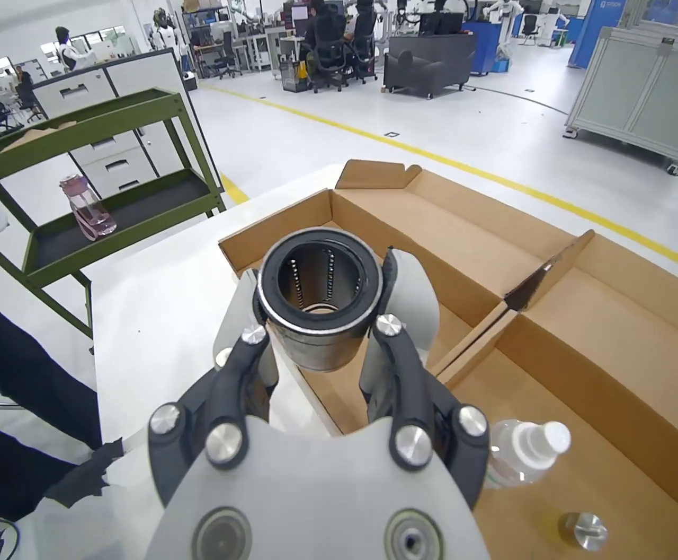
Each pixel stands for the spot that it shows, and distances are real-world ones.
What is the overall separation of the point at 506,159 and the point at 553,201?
602 millimetres

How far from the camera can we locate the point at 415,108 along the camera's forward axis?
9.338 feet

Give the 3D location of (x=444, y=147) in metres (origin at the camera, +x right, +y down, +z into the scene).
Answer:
(1.008, -1.054, 2.074)

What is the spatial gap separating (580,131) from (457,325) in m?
3.049

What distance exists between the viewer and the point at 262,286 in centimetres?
10.8

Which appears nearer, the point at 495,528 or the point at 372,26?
the point at 495,528

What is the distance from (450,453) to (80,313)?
69.69 inches

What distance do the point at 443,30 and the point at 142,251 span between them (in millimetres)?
3872

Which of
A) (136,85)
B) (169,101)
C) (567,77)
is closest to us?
(169,101)

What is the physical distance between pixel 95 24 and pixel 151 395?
6.777 meters

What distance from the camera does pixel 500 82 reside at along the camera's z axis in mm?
3282

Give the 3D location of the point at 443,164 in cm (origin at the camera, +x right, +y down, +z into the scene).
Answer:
(89.3, -81.8, 187.1)

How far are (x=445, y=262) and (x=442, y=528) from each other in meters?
0.288

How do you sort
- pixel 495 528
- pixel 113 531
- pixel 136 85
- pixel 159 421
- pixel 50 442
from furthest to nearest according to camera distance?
pixel 136 85 → pixel 50 442 → pixel 113 531 → pixel 495 528 → pixel 159 421

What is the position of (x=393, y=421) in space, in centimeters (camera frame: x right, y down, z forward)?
(1.7, 3.8, 6.3)

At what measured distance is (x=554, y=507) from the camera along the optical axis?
0.187m

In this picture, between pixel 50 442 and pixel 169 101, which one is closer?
pixel 169 101

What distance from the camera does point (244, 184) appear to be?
2.075m

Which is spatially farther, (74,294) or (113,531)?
(74,294)

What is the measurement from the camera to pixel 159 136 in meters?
1.642

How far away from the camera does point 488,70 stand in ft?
11.359

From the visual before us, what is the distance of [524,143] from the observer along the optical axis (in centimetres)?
197.8

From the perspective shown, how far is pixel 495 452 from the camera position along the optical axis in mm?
151
